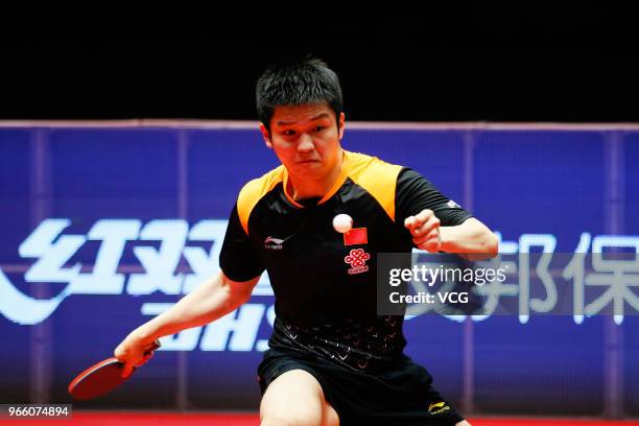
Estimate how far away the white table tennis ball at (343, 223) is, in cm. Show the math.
Edges: (332, 223), (353, 223)
True size: about 5.5 cm
Size in the image = 353 - 332 = 21 px
Focal length: about 1990 px
Depth = focal length * true size / size in the image = 1990 * 5.5 / 21 = 521.2 cm
